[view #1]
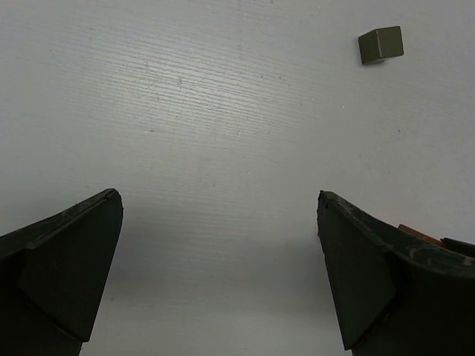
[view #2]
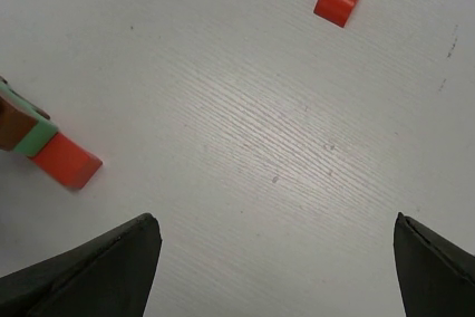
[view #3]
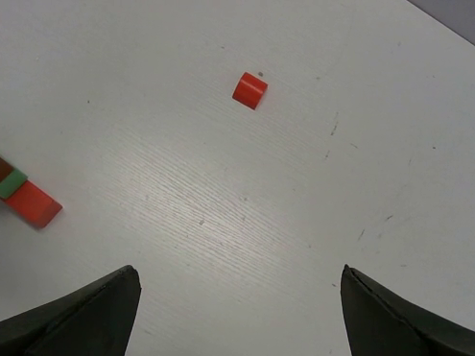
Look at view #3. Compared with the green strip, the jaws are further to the right in the image.
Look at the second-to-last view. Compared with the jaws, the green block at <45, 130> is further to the left in the image.
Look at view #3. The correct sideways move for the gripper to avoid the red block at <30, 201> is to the right.
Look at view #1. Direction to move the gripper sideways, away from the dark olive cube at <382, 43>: left.
